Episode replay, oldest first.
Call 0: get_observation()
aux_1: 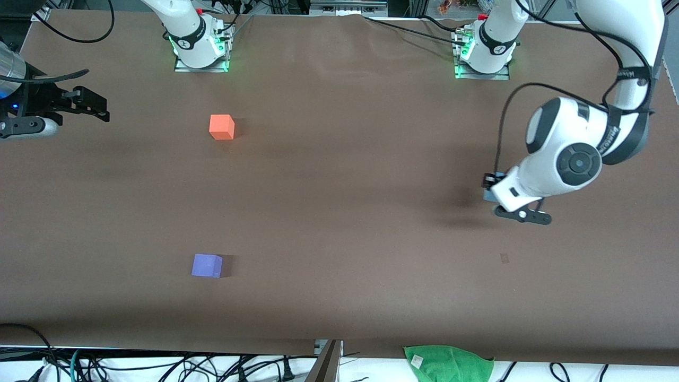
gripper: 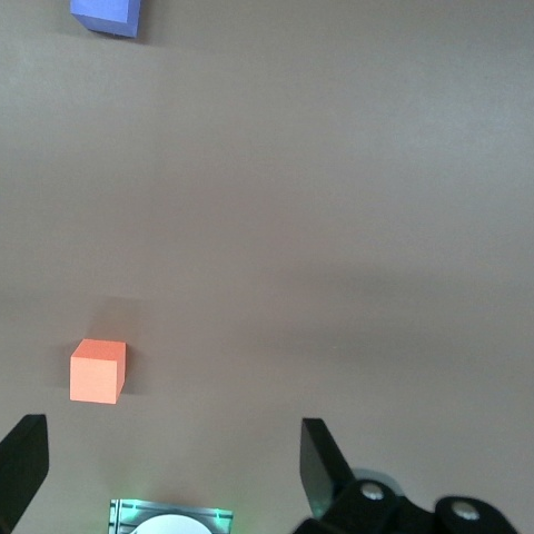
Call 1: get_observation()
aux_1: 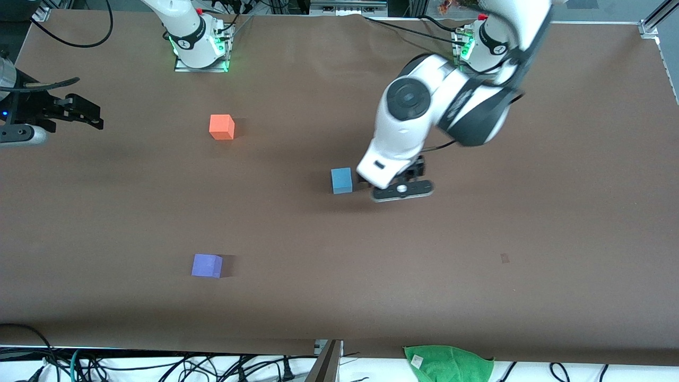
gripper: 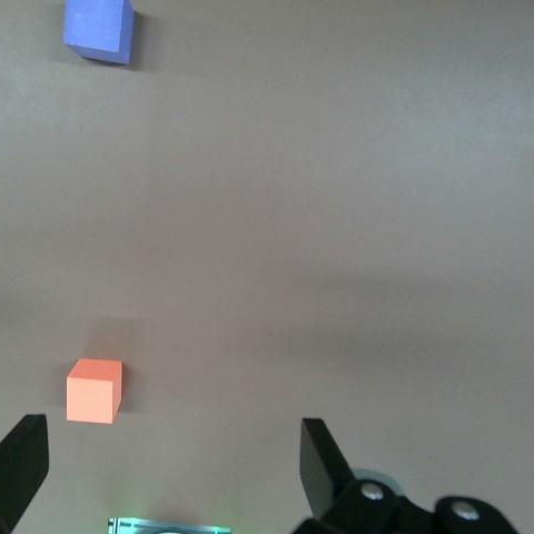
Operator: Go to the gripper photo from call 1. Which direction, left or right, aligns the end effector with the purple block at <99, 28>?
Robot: left
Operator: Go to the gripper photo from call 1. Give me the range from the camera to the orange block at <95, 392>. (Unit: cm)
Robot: 55.8cm
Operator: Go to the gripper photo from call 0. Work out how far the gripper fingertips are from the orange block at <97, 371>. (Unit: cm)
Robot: 41.7cm
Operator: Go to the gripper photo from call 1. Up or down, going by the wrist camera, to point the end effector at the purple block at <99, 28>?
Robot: up
